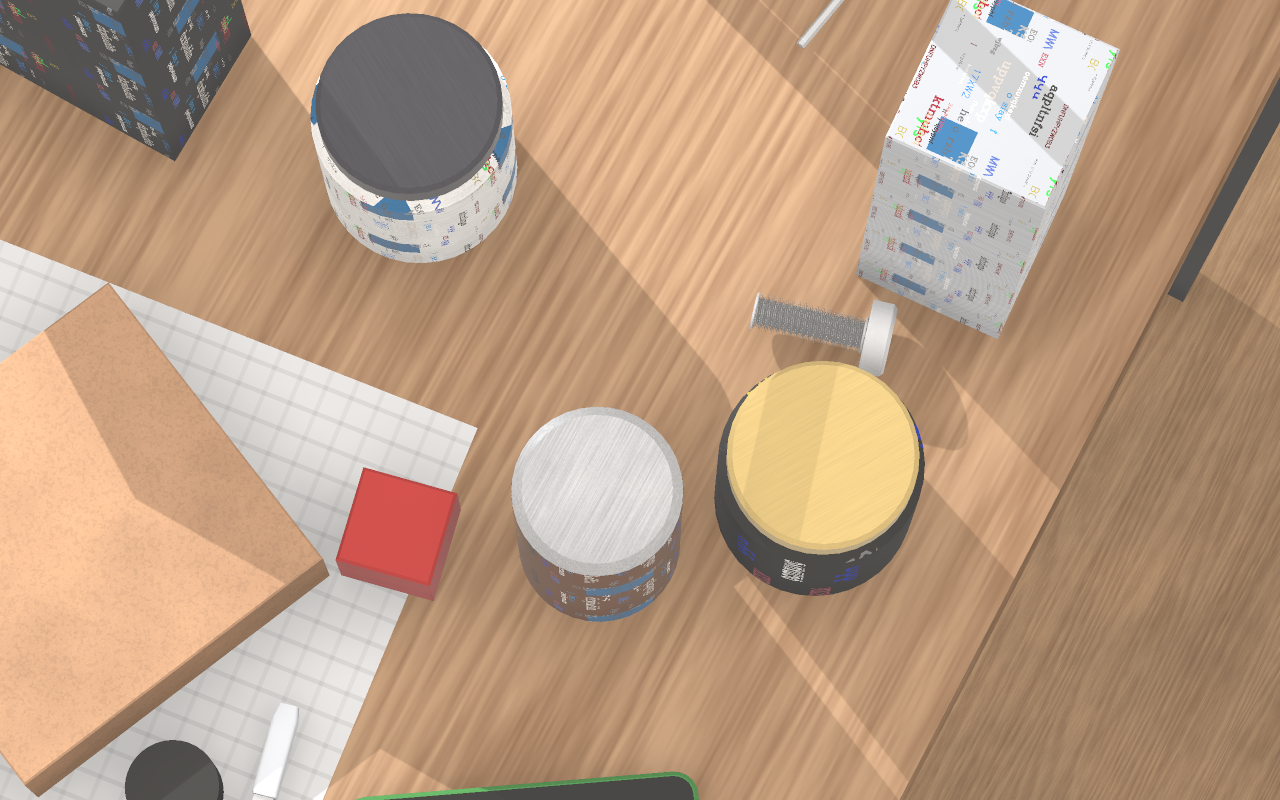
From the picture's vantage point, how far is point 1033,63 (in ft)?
5.390

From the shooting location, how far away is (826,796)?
5.935 ft

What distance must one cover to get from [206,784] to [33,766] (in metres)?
0.070

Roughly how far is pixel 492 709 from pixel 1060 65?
371 millimetres

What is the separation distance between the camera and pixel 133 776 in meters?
1.788

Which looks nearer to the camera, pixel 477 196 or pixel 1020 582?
pixel 477 196

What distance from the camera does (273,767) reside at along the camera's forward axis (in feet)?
5.906

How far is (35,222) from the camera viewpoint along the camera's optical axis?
185.7 cm

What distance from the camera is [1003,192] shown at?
163.6 cm

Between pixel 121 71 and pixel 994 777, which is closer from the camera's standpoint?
pixel 121 71

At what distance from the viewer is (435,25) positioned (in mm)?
1759

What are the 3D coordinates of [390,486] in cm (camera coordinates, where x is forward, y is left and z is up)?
(179.4, 10.0, -3.5)

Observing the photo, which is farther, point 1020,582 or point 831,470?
point 1020,582

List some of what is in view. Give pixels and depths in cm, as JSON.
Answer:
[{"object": "jar", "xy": [415, 138], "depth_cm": 175.0}, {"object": "block", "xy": [398, 534], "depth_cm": 179.0}]

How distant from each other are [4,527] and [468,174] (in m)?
0.236

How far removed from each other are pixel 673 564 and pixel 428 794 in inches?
5.33

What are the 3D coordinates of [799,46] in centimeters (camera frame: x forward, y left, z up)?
(187.3, -6.7, 14.8)

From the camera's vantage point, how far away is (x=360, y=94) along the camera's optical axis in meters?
1.754
